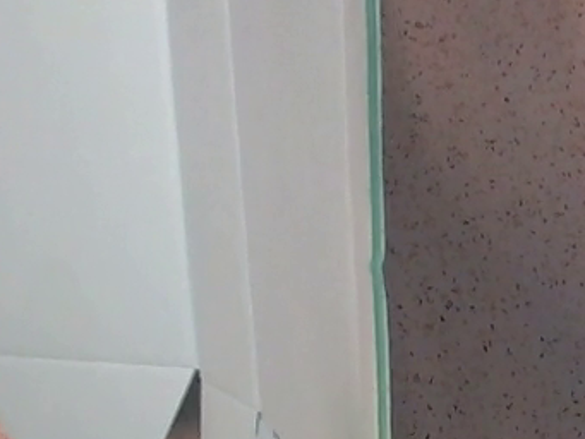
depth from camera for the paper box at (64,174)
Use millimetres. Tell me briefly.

The paper box at (64,174) sits 250 millimetres from the camera.

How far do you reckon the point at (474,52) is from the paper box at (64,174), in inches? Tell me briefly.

The distance separating the point at (474,52) and the paper box at (64,174) is roughly 9.0 inches.

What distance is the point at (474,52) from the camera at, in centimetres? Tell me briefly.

The depth of the point at (474,52) is 36.9 centimetres.

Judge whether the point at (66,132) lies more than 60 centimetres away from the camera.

No

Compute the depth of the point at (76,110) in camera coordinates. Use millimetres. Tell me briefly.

From the lens, the point at (76,110) is about 245 millimetres away.

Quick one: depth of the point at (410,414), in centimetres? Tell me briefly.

The point at (410,414) has a depth from the camera of 30.8 centimetres.

